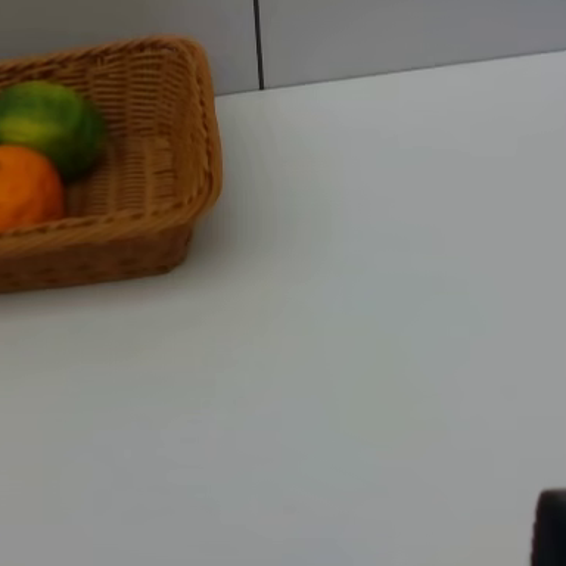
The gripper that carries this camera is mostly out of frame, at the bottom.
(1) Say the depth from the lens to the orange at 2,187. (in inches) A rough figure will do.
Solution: Approximately 20 inches.
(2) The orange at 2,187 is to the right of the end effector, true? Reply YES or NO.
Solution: NO
